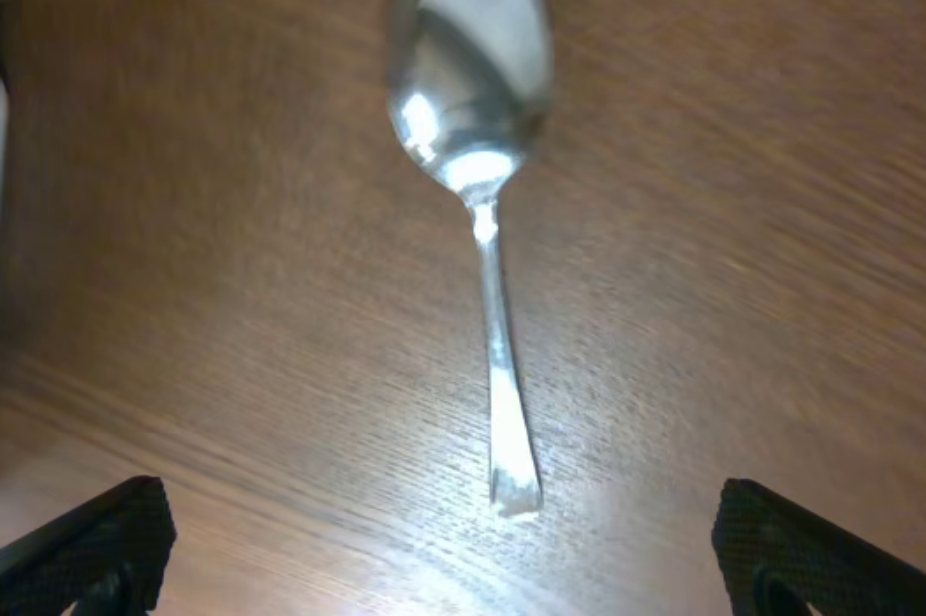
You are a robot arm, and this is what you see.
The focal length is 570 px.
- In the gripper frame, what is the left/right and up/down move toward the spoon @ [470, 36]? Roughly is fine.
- Shift 0.01 metres right and 0.07 metres up.
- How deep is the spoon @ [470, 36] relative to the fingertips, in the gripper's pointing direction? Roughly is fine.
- 0.09 metres from the fingertips.
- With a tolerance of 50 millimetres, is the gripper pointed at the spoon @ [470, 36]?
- no
